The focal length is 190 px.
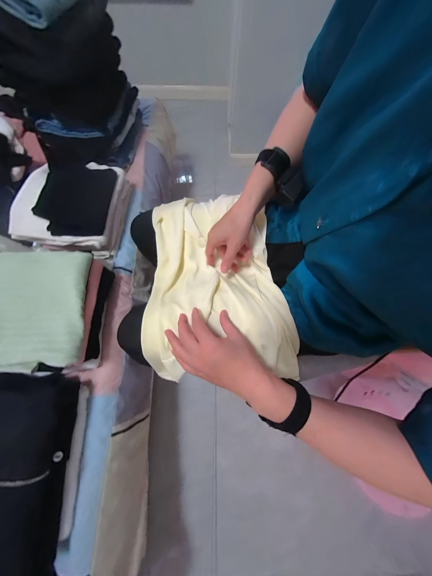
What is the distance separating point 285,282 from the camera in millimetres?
353

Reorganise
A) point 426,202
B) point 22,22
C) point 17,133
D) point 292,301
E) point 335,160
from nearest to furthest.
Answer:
1. point 426,202
2. point 335,160
3. point 292,301
4. point 22,22
5. point 17,133

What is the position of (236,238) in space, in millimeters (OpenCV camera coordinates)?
(34, -85, 331)

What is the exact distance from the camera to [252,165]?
1174 millimetres

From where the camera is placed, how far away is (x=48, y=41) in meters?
0.449

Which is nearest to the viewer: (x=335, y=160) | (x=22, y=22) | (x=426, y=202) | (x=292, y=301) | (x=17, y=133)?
(x=426, y=202)

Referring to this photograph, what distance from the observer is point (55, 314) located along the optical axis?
400 mm

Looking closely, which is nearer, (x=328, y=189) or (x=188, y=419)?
(x=328, y=189)

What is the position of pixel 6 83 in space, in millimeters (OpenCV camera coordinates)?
(-571, -559, 531)

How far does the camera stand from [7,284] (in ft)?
1.343

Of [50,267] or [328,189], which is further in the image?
[50,267]

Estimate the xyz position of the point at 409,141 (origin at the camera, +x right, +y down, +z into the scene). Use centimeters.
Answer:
(15.7, -11.9, 15.8)

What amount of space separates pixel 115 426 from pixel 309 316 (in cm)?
48.2

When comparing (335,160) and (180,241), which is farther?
(180,241)

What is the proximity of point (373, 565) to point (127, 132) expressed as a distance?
1.704 m

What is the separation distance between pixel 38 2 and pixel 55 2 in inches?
1.70

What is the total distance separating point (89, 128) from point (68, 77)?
10.4cm

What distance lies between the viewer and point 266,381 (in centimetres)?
25.7

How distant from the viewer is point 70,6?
1.447 feet

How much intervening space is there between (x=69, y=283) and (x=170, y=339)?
268 millimetres

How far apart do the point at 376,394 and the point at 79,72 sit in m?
1.420

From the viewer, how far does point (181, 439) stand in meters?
0.754

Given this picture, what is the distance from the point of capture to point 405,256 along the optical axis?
0.179 metres
